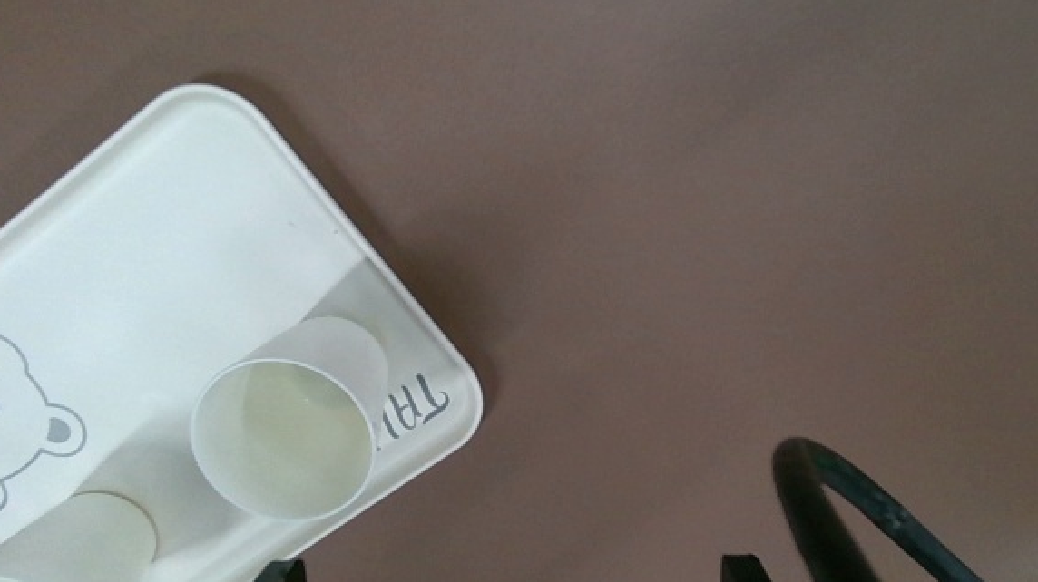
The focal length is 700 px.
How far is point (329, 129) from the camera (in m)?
0.33
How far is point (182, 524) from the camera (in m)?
0.39
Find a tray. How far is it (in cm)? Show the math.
Position in the image: (189, 240)
Edges: (18, 214), (298, 554)
Size in pixels = sqrt((298 - 18)**2 + (554 - 214)**2) = 440 px
True size ~ 22.3 cm
Depth = focal length * true size / size in pixels = 700 * 22.3 / 440 = 35.5 cm
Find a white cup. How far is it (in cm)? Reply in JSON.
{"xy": [251, 436], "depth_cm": 32.5}
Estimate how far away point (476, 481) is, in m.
0.40
